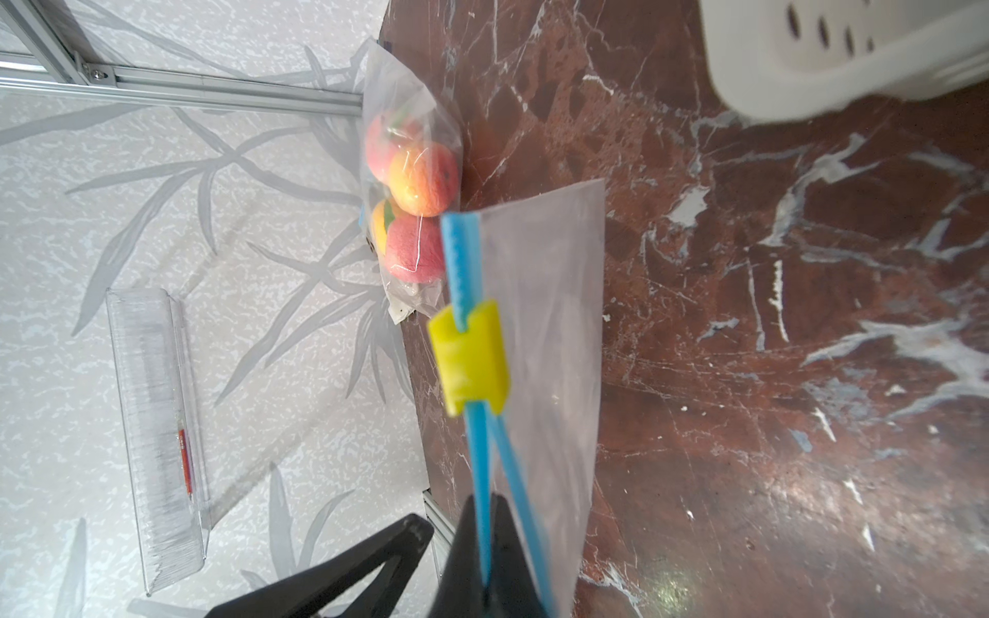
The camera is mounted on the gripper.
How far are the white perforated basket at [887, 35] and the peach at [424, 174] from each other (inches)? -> My estimate is 10.9 in.
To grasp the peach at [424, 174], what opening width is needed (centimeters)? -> Somewhere near 7.0 cm.
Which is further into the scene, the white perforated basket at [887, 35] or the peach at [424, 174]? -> the peach
